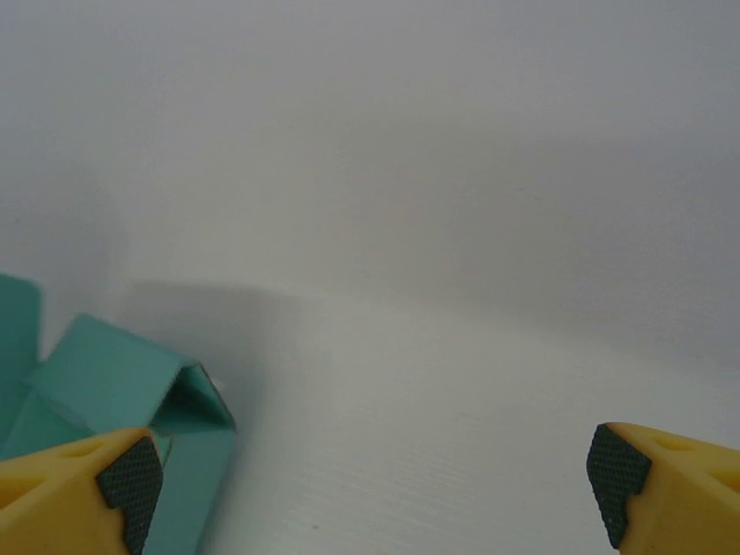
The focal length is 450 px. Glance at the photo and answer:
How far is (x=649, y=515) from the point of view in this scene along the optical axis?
76mm

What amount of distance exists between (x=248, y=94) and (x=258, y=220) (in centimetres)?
9.3

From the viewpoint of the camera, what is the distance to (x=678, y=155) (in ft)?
0.696

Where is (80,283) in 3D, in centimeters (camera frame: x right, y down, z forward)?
(-18.4, 0.4, 28.2)

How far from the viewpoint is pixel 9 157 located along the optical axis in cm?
33.5

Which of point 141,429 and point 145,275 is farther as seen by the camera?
point 145,275

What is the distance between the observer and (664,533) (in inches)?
2.86

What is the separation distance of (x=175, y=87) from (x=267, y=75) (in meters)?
0.072

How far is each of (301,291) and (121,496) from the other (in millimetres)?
163

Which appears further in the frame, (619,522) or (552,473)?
(552,473)

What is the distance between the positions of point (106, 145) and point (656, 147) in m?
0.338

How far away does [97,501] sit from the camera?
75mm

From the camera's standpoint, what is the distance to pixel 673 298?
0.640 ft

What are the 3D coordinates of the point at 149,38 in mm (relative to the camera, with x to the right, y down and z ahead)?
(-167, -179, 335)

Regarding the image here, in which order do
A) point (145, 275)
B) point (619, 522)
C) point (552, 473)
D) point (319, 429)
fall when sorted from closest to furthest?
point (619, 522) < point (552, 473) < point (319, 429) < point (145, 275)

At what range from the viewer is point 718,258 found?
195 millimetres

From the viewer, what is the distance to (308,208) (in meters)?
0.256

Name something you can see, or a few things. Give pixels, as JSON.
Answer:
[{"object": "paper box", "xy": [104, 393]}]
